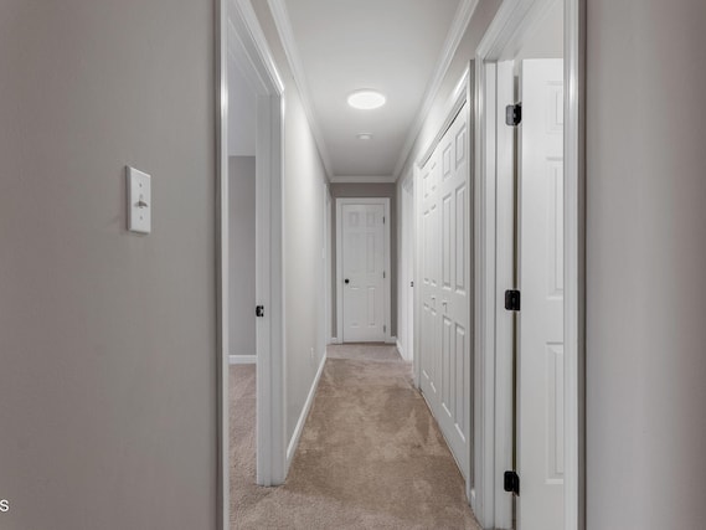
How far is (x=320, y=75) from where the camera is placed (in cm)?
278

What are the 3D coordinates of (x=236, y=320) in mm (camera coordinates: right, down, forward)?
(-1408, 676, 4997)

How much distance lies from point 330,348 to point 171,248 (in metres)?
4.69

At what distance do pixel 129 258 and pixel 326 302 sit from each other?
4486 millimetres

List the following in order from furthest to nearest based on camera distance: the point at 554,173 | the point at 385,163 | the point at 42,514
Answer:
the point at 385,163, the point at 554,173, the point at 42,514

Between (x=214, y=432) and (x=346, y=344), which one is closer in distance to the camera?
(x=214, y=432)

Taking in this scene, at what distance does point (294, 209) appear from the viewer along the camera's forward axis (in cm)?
268

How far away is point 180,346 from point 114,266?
331mm

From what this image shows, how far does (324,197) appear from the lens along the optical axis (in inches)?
195

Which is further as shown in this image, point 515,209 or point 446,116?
point 446,116

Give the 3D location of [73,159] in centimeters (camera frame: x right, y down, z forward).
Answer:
(-41, -15, 61)

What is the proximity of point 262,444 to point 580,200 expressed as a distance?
184 cm

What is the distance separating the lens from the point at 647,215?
78cm

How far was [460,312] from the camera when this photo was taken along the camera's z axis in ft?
7.44

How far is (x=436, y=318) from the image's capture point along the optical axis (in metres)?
2.98

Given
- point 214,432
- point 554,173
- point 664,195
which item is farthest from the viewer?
point 554,173

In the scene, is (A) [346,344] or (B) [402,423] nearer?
(B) [402,423]

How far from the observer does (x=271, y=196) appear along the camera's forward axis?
2.14 meters

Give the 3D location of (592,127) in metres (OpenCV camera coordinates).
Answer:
(0.57, -0.33, 0.96)

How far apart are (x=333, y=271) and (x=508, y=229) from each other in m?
4.23

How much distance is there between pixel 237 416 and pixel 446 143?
2.44 meters

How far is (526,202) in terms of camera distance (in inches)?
65.9

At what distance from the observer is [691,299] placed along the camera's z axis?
676 millimetres
